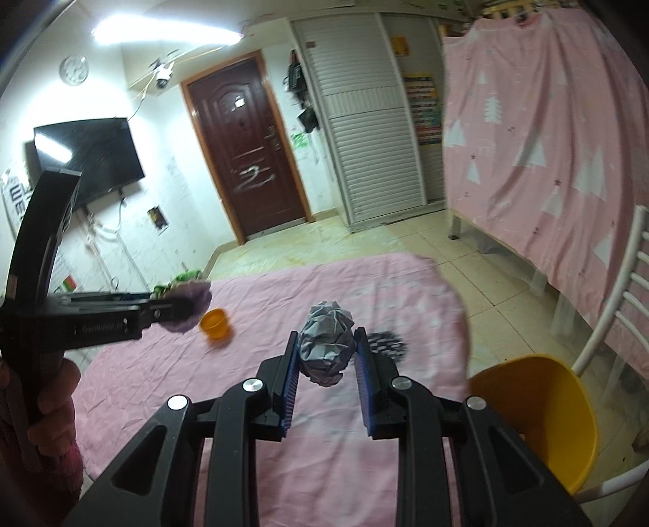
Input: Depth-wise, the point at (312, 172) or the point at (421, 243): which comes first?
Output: the point at (421, 243)
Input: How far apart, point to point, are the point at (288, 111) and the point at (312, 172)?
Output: about 0.71 m
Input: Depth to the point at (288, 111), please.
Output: about 2.05 m
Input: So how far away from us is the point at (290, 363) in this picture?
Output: about 0.10 m
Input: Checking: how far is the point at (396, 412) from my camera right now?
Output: about 0.07 m
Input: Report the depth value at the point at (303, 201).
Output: about 2.57 m
